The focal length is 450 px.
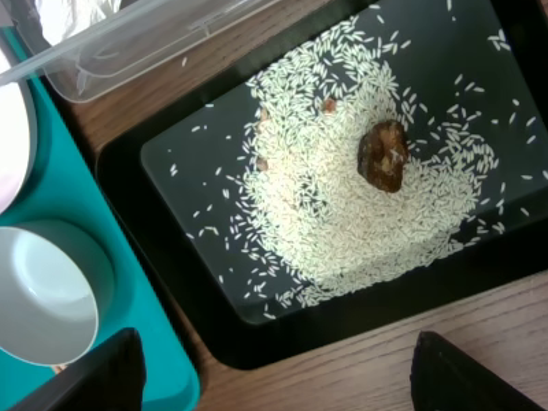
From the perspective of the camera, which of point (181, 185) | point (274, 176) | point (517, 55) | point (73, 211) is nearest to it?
point (517, 55)

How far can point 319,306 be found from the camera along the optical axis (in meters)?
0.335

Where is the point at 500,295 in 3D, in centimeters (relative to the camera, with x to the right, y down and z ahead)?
(15.5, 6.1, 30.3)

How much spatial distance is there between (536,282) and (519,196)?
0.208 feet

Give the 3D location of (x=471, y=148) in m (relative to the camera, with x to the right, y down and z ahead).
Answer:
(0.122, -0.035, 0.272)

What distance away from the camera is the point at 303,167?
0.298 meters

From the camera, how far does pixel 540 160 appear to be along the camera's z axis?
0.266 meters

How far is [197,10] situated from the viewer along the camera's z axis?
10.60 inches

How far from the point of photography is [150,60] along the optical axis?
286 millimetres

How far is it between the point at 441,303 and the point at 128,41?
0.842 ft

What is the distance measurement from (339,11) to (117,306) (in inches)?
11.45

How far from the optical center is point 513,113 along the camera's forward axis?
0.259 meters

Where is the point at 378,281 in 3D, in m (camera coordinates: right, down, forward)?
(0.075, 0.054, 0.317)

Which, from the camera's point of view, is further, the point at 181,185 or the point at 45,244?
the point at 45,244

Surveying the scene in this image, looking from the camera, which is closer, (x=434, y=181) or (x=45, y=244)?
(x=434, y=181)

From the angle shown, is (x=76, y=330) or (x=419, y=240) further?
(x=76, y=330)

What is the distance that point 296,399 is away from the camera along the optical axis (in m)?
0.378

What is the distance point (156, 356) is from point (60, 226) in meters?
0.140

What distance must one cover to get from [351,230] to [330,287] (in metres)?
0.049

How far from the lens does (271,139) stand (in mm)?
295

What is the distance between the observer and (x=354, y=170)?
0.946ft

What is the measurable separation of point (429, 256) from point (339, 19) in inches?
6.52

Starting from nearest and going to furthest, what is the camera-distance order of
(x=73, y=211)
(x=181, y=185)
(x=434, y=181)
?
(x=434, y=181) → (x=181, y=185) → (x=73, y=211)
